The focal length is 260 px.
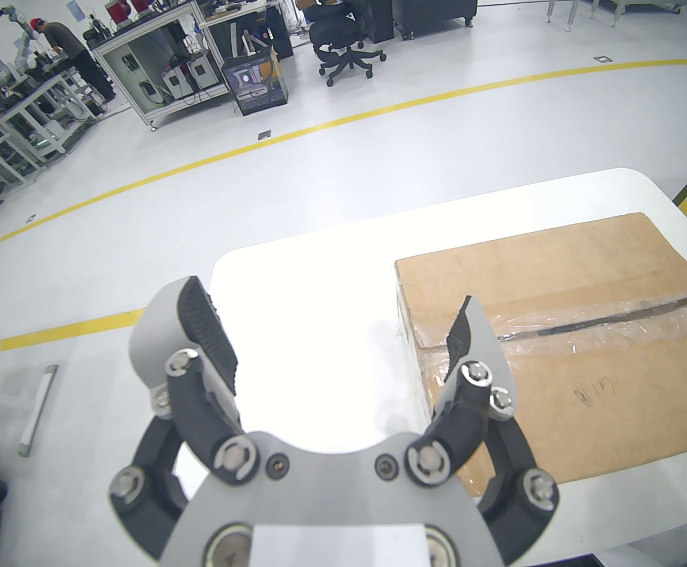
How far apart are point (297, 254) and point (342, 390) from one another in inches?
12.20

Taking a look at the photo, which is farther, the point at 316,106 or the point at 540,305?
the point at 316,106

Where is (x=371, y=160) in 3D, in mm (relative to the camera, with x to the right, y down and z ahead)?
(247, -822, 1670)

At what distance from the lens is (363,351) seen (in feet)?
1.439

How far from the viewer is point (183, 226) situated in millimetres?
1755

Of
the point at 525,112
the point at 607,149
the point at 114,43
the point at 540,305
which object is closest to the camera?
the point at 540,305

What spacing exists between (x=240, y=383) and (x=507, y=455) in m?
0.462

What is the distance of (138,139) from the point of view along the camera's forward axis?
2773 millimetres

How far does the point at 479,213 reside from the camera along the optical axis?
52.6 centimetres

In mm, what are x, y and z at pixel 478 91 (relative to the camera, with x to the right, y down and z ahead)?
(1086, -1462, 1832)

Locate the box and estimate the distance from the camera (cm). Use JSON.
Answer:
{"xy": [563, 344], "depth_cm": 23.1}

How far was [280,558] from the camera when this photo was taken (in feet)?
0.146

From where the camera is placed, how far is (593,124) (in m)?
1.435

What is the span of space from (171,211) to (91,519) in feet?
5.946

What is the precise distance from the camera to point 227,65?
7.047 feet

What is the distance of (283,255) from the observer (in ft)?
1.941

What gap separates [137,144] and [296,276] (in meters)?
3.410
